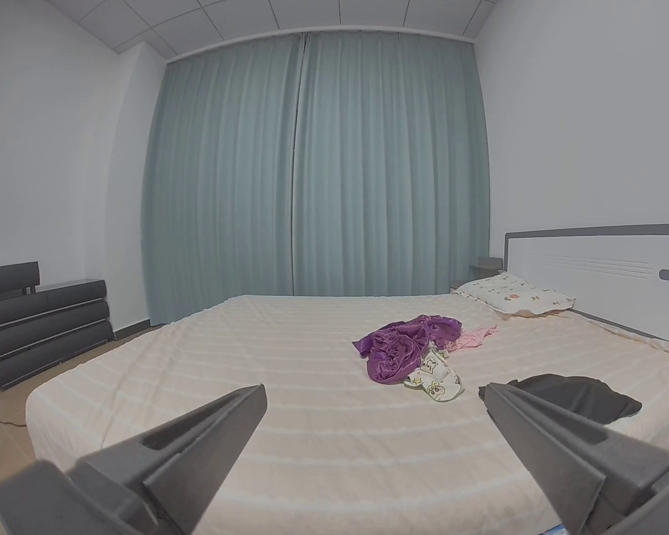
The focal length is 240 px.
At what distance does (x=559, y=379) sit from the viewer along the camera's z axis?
0.39 m

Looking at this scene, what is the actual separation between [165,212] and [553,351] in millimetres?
2906

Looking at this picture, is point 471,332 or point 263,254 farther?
point 263,254

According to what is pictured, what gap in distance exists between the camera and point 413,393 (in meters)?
0.50

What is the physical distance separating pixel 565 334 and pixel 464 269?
1.28 m

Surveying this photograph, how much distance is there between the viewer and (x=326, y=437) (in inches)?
14.94

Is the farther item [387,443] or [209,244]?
[209,244]

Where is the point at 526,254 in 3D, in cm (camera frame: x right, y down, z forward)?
(124.7, -9.5, 126.1)

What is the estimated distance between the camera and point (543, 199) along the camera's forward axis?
110.3 centimetres

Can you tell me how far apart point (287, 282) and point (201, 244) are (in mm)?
881

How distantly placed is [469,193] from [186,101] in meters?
2.89

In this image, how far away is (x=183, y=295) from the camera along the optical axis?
2.12 metres

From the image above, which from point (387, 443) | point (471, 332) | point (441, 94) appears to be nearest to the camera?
point (387, 443)

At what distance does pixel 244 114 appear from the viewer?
192.4 cm

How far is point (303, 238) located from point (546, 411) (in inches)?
77.25

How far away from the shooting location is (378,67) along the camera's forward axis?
1.77 meters

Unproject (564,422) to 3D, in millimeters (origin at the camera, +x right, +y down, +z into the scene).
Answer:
(65, 46, 41)

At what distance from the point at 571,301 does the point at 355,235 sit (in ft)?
5.08

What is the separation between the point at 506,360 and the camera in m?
0.57

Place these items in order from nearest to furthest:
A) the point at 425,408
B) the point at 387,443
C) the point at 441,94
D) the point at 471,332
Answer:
1. the point at 387,443
2. the point at 425,408
3. the point at 471,332
4. the point at 441,94

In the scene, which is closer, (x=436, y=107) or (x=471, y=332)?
(x=471, y=332)

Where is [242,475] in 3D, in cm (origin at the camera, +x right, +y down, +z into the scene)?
(-15.4, 31.6, 28.9)

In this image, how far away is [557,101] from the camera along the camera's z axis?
2.720 ft
